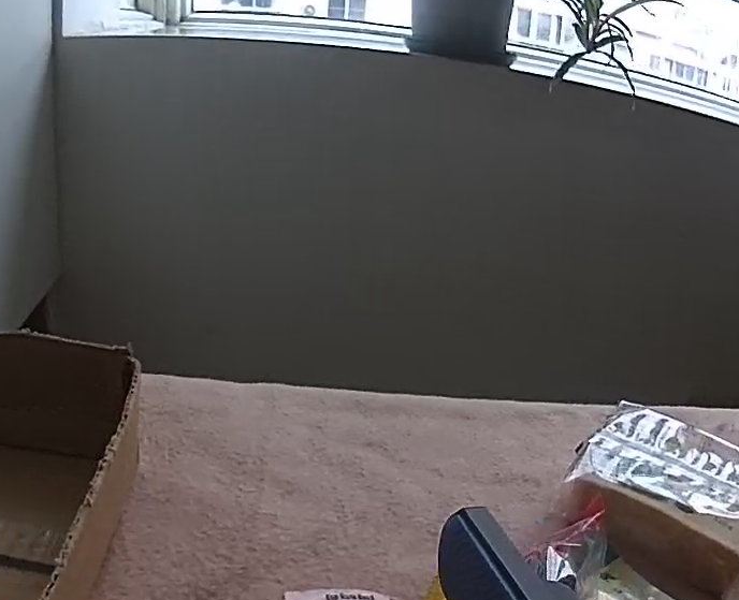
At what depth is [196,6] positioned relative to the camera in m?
1.401

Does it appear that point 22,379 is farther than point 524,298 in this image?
No

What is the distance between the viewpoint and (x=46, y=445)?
0.297 m

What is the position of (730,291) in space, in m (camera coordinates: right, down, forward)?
(0.579, -0.020, 0.934)

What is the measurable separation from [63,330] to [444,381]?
53.7 centimetres

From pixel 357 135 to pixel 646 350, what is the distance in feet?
1.779

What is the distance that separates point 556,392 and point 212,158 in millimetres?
592

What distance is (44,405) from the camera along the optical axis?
294 millimetres

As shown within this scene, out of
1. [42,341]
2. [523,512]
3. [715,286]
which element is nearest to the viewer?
[42,341]

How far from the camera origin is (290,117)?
0.764 m

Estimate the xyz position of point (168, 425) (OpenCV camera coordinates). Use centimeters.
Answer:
(-10.9, 6.9, 34.5)

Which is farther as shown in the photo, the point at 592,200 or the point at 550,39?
the point at 550,39

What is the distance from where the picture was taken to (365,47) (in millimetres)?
744

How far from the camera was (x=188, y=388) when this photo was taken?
15.04 inches

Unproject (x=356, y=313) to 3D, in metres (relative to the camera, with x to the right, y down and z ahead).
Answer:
(-0.018, 0.018, 0.873)

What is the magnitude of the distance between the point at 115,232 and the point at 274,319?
236mm

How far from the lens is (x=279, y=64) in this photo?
0.738 meters

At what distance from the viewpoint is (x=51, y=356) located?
0.288m

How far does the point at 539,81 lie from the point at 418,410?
542mm

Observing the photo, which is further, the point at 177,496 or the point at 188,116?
the point at 188,116

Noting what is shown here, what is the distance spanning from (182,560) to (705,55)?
1840 millimetres

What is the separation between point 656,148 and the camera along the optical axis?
832 mm

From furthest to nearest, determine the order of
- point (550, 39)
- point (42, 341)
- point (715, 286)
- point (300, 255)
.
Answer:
point (550, 39) > point (715, 286) > point (300, 255) > point (42, 341)
